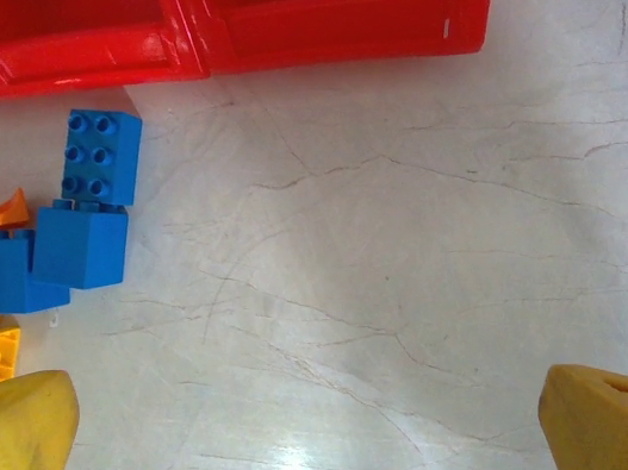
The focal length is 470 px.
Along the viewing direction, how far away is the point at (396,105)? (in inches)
8.9
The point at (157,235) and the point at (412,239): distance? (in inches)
5.3
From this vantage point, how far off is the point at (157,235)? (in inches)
9.9
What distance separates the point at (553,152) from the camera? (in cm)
21.4
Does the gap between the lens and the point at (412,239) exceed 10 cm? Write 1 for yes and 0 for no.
1
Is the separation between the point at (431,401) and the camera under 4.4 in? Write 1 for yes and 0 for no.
0
